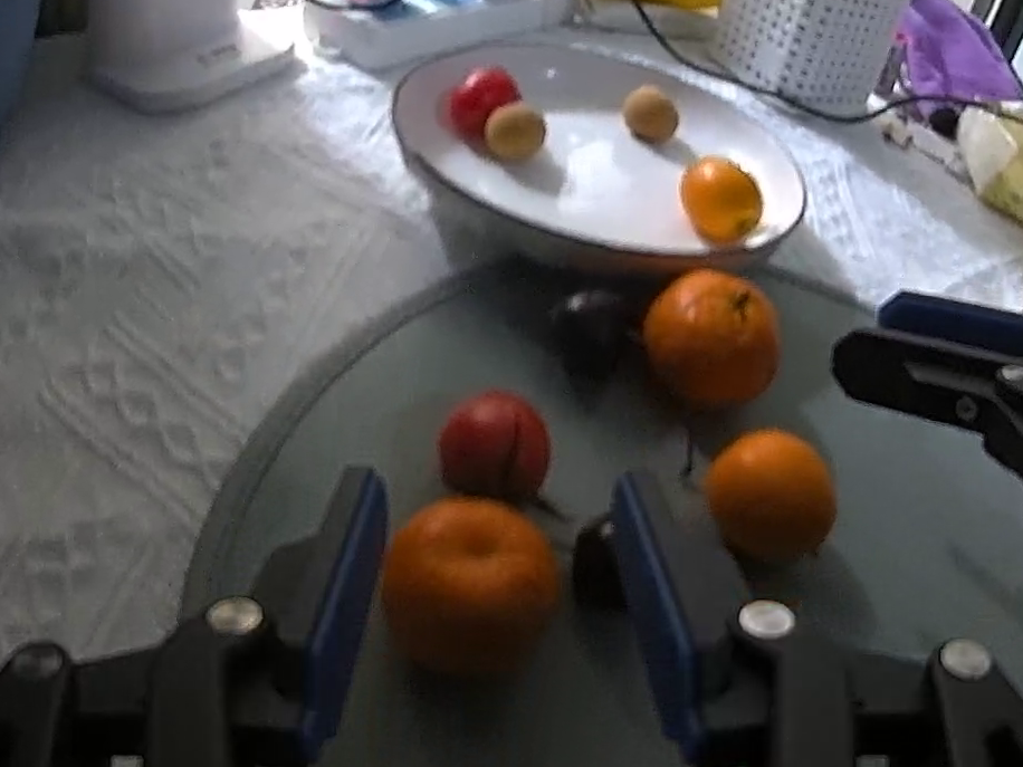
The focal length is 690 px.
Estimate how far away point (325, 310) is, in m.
0.219
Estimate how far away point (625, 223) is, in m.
0.267
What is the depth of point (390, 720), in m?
0.131
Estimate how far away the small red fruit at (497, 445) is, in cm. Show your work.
True size ≈ 2.7 cm
Endpoints: (438, 445), (550, 445)
Size in pixels = 550 − 438 = 112 px
Depth = focal length × true size / size in pixels = 690 × 2.7 / 112 = 16.6 cm
